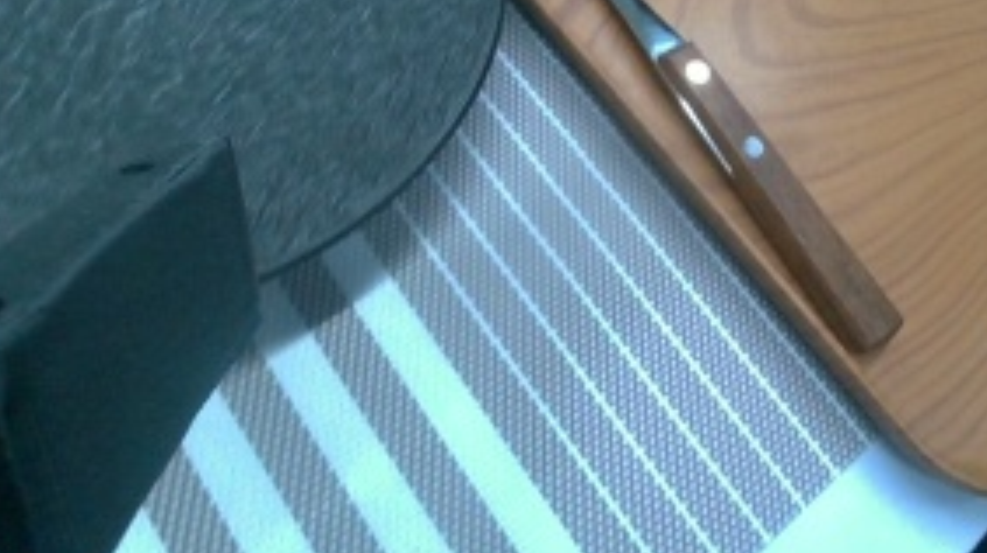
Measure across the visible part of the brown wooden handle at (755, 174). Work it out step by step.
Actual size ≈ 9.7 cm
Edges: (665, 54), (880, 340)
Apparent size = √((880 - 665)² + (340 - 54)²) = 358 px
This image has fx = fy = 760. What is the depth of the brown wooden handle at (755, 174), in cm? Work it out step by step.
Depth = focal length × actual size / apparent size = 760 × 9.7 / 358 = 20.6 cm
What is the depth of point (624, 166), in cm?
21.2
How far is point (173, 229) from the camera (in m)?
0.073
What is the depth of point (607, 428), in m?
0.180
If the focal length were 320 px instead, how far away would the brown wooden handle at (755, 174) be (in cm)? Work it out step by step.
Depth = focal length × actual size / apparent size = 320 × 9.7 / 358 = 8.7 cm
